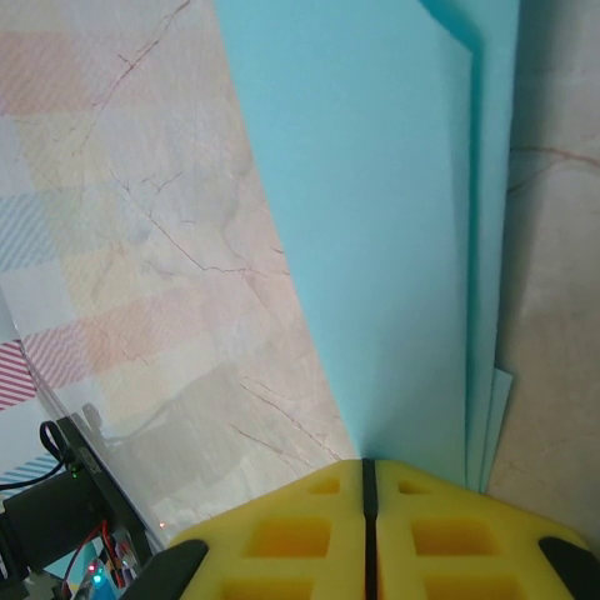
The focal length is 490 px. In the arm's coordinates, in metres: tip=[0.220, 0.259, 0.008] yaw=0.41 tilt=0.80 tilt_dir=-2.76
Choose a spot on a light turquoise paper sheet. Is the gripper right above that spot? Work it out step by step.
Light turquoise paper sheet: pixel (376, 103)
Spot straight below the gripper: (383, 478)
Gap right in the image ≈ 0.001 m
Gap up in the image ≈ 0.067 m
Image right, in the arm's axes = (cos(yaw), sin(yaw)) = (cos(0.41), sin(0.41)) = (0.917, 0.399)
Image up, in the arm's axes = (-sin(yaw), cos(yaw)) = (-0.399, 0.917)
Move = gap right × image right + gap up × image up = 0.001 × (0.917, 0.399) + 0.067 × (-0.399, 0.917) = (-0.026, 0.062) m
New position = tip + move = (0.220, 0.259) + (-0.026, 0.062) = (0.194, 0.321) m
Distance to move = √((-0.026)² + 0.062²) = 0.067 m
Lined up (within 0.02 m)? 0.067 ≥ 0.02, so no
